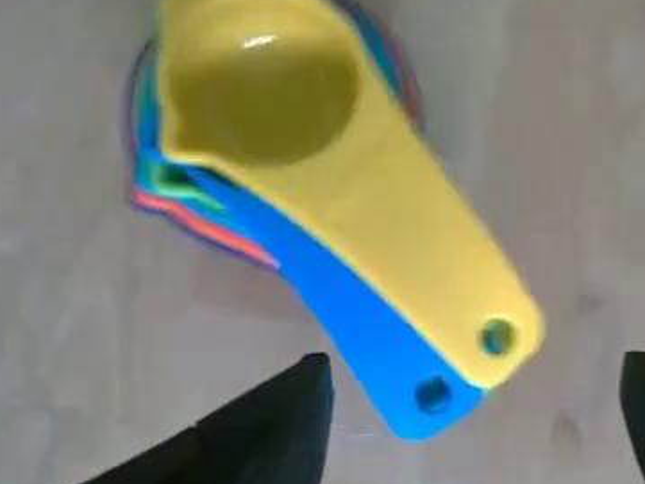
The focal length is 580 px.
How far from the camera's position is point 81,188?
0.743 ft

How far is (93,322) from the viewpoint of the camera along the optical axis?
0.711ft

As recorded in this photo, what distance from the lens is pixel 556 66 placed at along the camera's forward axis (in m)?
0.234

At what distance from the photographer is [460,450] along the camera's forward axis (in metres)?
0.204

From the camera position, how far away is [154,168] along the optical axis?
0.515 feet

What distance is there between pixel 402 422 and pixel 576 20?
190mm

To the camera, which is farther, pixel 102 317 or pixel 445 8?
pixel 445 8

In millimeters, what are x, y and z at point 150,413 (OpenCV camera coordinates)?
(-59, 60, 210)

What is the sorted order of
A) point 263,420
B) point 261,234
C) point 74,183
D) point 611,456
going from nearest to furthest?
point 263,420 → point 261,234 → point 611,456 → point 74,183

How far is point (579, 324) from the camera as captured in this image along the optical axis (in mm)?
213

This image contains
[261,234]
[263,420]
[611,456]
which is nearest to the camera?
[263,420]

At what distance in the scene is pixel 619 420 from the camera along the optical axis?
205mm

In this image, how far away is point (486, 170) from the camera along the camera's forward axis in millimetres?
226

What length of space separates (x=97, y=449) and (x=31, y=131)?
0.382 ft

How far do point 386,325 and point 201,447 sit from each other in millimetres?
81

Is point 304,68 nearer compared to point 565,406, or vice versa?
point 304,68

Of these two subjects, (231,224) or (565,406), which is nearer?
(231,224)

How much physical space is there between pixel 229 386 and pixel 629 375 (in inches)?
5.83

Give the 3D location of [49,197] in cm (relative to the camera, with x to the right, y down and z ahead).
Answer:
(-9.6, -1.5, 22.6)

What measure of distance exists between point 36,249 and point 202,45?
10.7 cm

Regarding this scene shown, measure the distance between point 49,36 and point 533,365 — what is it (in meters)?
0.220

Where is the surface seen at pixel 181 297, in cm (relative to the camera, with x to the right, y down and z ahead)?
(-4.9, 2.0, 21.8)

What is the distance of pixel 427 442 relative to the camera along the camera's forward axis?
205 mm
